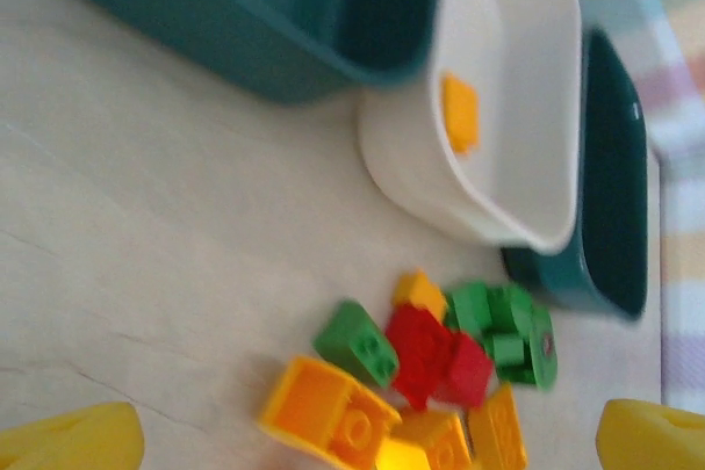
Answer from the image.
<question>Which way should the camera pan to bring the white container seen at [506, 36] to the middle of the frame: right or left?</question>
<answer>Right</answer>
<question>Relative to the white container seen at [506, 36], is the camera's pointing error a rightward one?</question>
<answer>No</answer>
